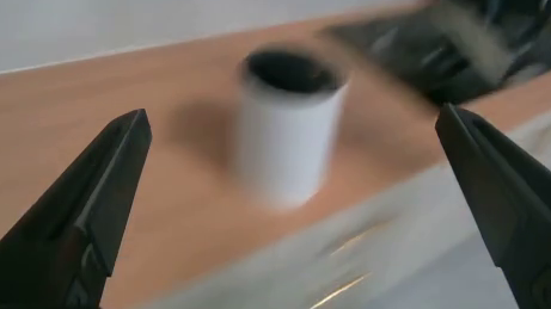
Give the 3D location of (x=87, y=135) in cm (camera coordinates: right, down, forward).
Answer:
(-30.8, -3.2, 62.8)

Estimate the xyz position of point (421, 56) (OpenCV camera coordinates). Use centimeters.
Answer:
(36.1, -24.4, 96.1)

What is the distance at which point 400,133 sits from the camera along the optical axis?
745mm

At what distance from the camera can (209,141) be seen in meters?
0.661

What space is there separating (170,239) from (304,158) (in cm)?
21.0

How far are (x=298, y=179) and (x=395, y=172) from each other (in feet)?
0.757

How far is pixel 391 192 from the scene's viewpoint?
0.655 meters

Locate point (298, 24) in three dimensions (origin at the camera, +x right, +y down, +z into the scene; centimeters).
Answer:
(5.9, -34.6, 101.8)

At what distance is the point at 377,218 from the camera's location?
73.1 centimetres

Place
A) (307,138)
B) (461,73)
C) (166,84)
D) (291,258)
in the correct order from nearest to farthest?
(307,138)
(291,258)
(166,84)
(461,73)

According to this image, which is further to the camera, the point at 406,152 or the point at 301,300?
the point at 301,300

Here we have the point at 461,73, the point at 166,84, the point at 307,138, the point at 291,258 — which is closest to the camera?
the point at 307,138

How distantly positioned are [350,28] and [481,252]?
1.032m

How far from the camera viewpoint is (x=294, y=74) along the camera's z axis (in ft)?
1.624

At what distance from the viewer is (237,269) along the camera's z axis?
1.713 ft

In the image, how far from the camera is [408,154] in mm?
704

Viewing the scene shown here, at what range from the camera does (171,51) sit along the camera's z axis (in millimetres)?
850

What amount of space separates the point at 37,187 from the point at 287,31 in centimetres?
67.2

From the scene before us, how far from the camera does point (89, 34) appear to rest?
0.788 m

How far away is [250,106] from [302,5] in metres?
0.695

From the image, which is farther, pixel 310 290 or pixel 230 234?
pixel 310 290

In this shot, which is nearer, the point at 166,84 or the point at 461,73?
the point at 166,84

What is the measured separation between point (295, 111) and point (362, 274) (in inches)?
21.43
